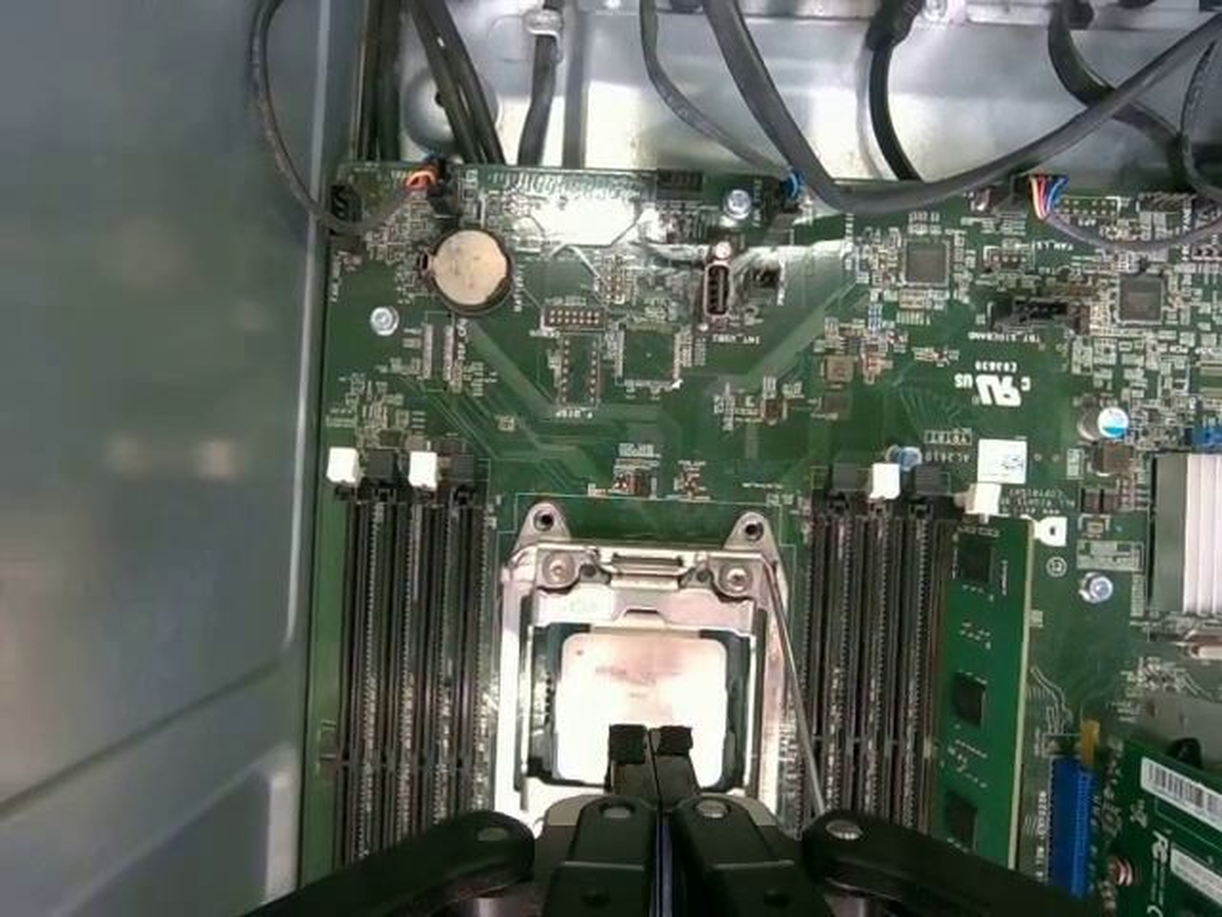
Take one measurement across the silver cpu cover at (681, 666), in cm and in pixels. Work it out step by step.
Physical size: about 7.5 cm
Opposite edges: (500, 661), (785, 669)
Apparent size = sqrt((785 - 500)^2 + (669 - 661)^2) = 285 px
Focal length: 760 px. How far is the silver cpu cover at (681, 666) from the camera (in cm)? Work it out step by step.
Distance from the camera = focal length * physical size / apparent size = 760 * 7.5 / 285 = 20.0 cm
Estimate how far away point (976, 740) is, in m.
0.180
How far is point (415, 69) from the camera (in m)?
0.221
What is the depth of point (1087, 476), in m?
0.202
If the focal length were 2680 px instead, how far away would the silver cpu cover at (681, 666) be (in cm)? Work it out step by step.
Distance from the camera = focal length * physical size / apparent size = 2680 * 7.5 / 285 = 70.5 cm
